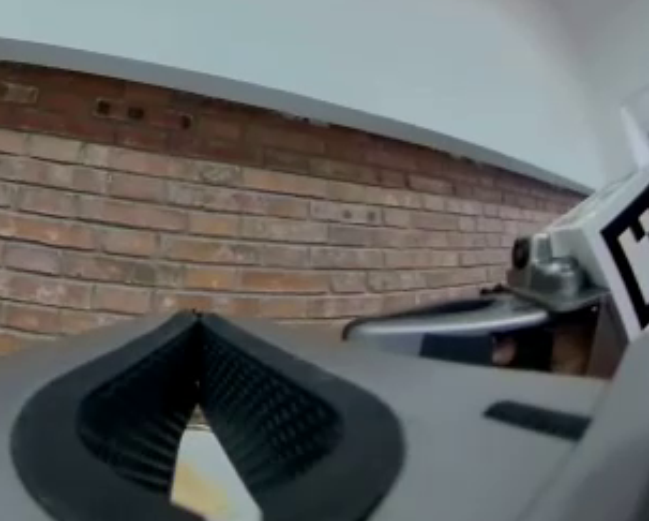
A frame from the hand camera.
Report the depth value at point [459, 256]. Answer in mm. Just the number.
1212
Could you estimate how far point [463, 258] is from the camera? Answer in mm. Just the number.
1228
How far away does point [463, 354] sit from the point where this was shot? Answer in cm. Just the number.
17.1
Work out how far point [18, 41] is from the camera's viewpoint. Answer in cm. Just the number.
31.2
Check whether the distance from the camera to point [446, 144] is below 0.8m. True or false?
false
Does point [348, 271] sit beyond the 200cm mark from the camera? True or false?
false
